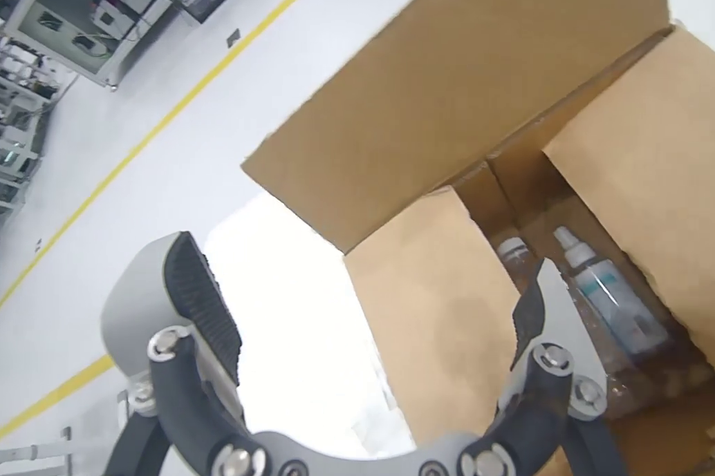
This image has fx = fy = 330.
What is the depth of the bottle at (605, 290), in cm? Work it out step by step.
Actual size ≈ 14.5 cm
Edge pixels: (556, 228), (653, 350)
Size in the image = √((653 - 556)² + (350 - 228)²) = 156 px
Depth = focal length · actual size / size in the image = 330 · 14.5 / 156 = 30.7 cm
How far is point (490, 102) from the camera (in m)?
0.256
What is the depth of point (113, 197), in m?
2.347
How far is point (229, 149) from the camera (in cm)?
180.3
